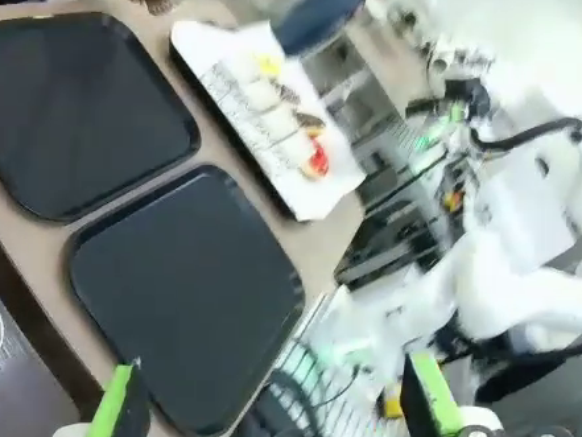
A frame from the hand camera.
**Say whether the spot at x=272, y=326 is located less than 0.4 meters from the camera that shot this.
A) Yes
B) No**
B)

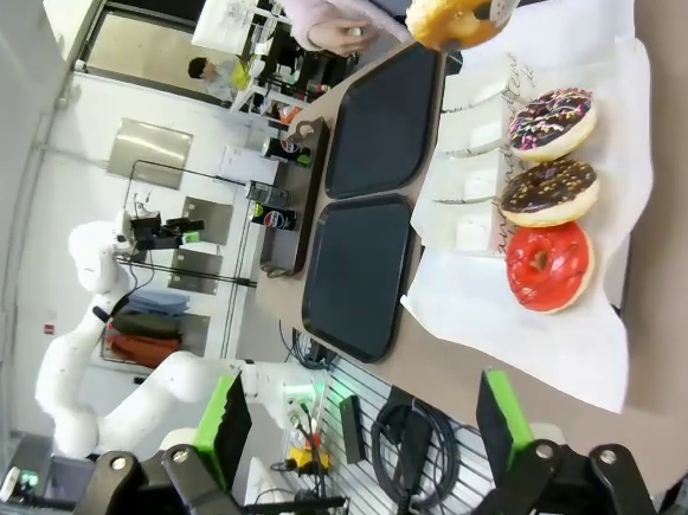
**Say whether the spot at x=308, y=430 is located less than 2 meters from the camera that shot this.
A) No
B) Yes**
B)

